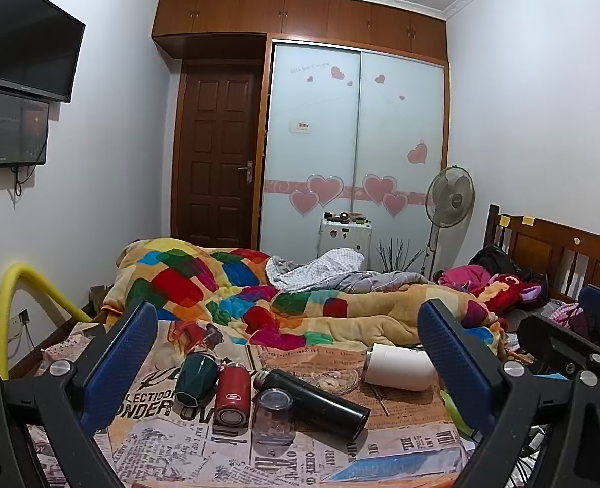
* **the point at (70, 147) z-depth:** 1.3 meters.
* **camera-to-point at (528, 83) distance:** 1.2 meters.
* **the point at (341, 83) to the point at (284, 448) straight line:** 2.4 meters.
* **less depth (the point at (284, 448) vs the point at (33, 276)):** The point at (284, 448).
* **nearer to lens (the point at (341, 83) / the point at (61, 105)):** The point at (61, 105).
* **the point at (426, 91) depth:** 2.2 meters.
